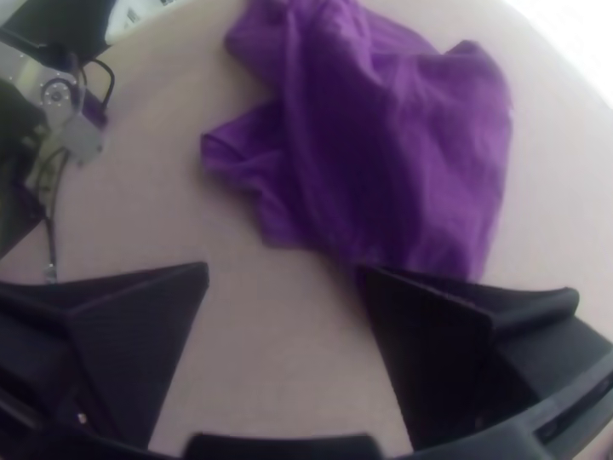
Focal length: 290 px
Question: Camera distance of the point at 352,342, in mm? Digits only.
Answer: 198

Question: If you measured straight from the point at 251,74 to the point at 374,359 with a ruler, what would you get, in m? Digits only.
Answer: 0.306

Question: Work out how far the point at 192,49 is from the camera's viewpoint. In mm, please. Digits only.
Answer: 331

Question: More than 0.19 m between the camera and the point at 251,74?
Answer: Yep

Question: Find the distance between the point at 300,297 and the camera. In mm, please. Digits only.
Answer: 213

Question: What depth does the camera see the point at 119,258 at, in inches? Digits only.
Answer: 9.7

